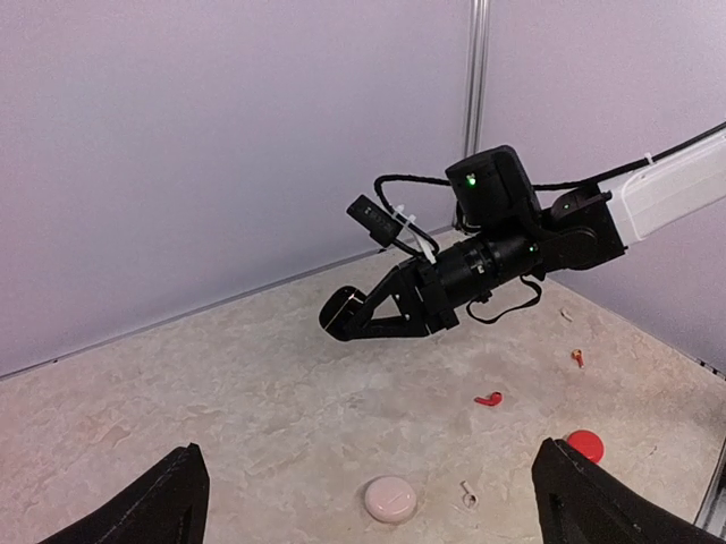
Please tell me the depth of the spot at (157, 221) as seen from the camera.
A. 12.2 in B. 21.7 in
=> B
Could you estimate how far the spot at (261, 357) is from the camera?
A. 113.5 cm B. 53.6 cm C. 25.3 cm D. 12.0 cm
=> B
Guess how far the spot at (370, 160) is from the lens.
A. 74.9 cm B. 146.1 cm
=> A
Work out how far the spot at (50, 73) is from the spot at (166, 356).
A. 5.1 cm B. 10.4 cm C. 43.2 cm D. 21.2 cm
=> C
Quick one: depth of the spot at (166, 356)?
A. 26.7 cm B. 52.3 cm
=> B
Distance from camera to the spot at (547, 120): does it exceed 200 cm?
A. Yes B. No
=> B
